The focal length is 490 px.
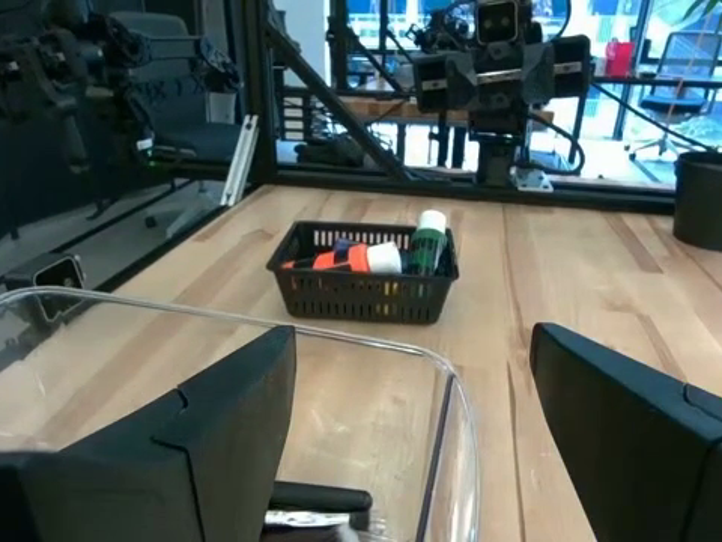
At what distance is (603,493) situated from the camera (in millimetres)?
85

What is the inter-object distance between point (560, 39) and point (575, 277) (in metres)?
0.251

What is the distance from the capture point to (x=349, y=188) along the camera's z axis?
2.515 ft

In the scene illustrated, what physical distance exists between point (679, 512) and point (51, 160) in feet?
11.711

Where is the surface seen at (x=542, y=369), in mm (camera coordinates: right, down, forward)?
(42, 23, 111)

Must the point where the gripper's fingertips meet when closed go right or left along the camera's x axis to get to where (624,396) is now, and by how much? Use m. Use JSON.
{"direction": "right", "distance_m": 0.027}

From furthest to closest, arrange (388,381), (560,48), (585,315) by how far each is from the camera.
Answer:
1. (560,48)
2. (585,315)
3. (388,381)

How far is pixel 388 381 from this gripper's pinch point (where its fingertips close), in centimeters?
25.2

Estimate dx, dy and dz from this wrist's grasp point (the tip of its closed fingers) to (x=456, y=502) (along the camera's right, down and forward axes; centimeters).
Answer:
(3.7, 10.7, 15.3)

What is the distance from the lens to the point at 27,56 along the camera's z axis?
62.5 cm

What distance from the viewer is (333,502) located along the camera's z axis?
0.820 feet

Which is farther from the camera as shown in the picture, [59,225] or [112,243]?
[59,225]

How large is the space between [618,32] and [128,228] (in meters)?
3.879

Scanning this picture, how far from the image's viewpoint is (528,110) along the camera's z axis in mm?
656

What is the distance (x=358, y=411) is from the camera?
326mm

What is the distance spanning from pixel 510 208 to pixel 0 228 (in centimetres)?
289.9

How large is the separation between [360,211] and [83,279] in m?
0.354

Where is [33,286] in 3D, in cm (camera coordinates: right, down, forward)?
(-24.9, 1.2, 38.0)

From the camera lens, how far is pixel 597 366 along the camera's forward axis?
84 mm

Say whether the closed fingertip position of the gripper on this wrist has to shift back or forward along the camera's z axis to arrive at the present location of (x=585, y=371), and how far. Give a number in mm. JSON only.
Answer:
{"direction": "back", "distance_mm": 21}

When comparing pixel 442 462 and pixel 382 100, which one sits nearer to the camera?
pixel 442 462

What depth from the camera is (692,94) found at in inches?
148.15

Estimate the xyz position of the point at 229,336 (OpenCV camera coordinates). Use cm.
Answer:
(-10.7, 5.3, 40.5)

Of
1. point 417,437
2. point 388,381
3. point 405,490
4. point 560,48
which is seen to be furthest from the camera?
point 560,48

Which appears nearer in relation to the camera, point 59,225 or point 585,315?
point 585,315

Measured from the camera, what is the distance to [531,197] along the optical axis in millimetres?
709

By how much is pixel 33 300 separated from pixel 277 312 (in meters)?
0.188
